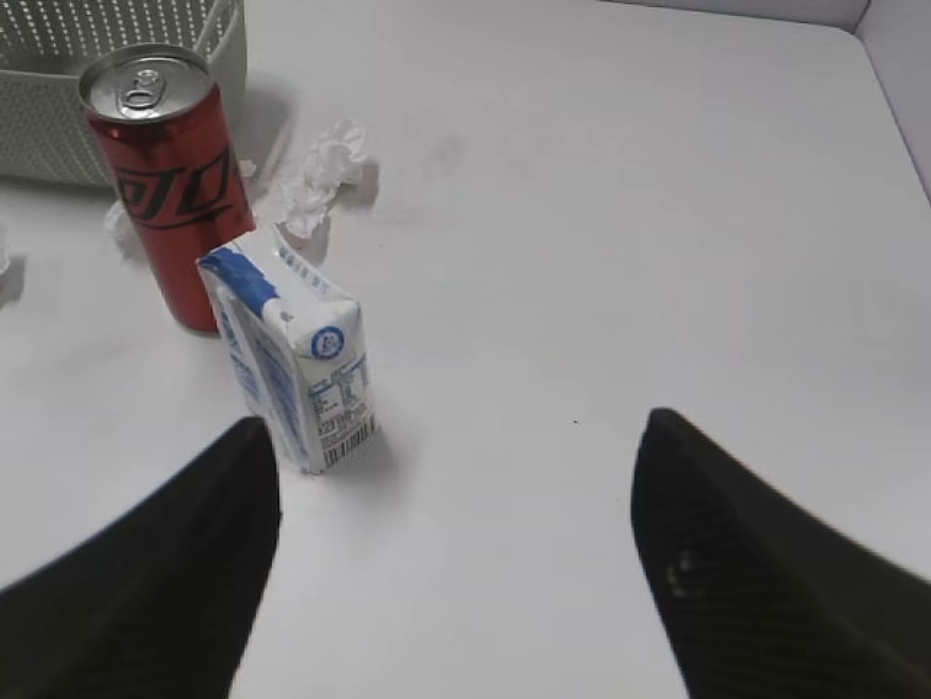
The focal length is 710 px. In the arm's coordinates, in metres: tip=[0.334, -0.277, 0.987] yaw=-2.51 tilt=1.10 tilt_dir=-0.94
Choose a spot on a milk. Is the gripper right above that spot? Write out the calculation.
Milk: pixel (293, 351)
Spot straight below the gripper: below the picture
Gap right in the picture ≈ -0.059 m
Gap up in the picture ≈ 0.100 m
Picture right, in the arm's axes = (cos(yaw), sin(yaw)) = (cos(-2.51), sin(-2.51)) = (-0.807, -0.590)
Picture up, in the arm's axes = (-sin(yaw), cos(yaw)) = (0.590, -0.807)
Move = gap right × picture right + gap up × picture up = -0.059 × (-0.807, -0.590) + 0.100 × (0.590, -0.807) = (0.107, -0.046) m
New position = tip + move = (0.334, -0.277) + (0.107, -0.046) = (0.441, -0.323) m
Length of the move = √(0.107² + (-0.046)²) = 0.116 m
Lined up (within 0.02 m)? 0.116 ≥ 0.02, so no
